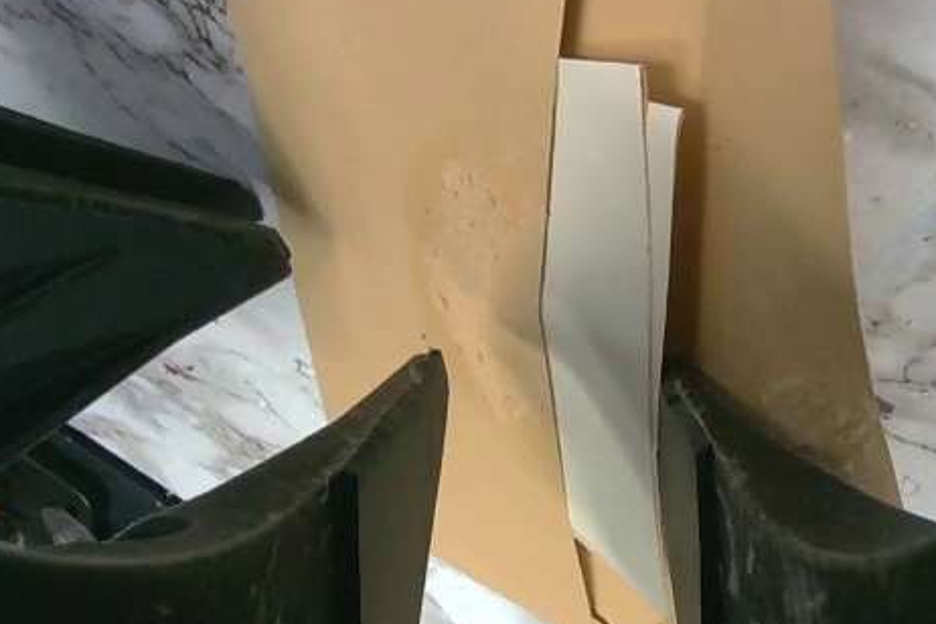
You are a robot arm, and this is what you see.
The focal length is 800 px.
Query: Robot, is the letter at (602,329) under 30 mm from your finger tips? True or false?
Result: True.
